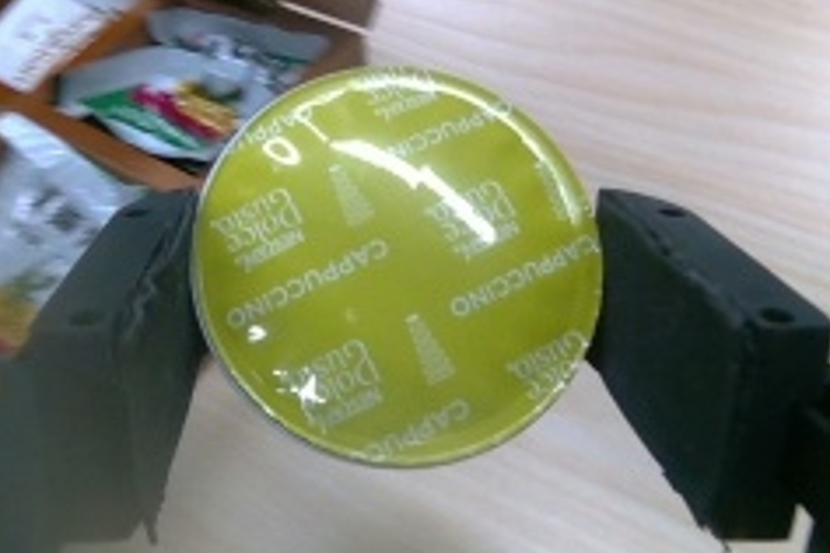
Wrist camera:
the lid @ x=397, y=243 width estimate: 4.9 cm
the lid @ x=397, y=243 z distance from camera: 9.1 cm
